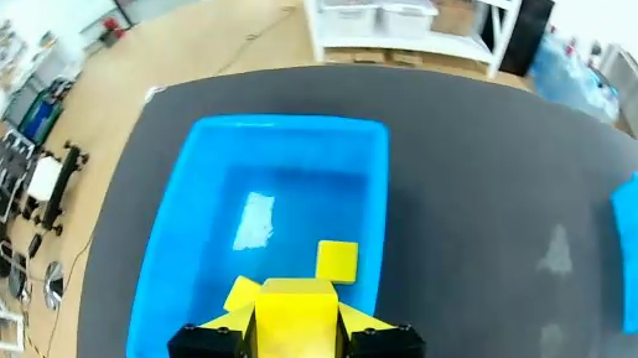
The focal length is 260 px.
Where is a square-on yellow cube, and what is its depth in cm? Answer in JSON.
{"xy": [337, 257], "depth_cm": 20.1}
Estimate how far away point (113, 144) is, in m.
1.420
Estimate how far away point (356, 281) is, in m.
0.193
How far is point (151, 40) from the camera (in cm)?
193.1
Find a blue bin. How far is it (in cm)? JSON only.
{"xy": [263, 186], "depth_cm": 26.1}
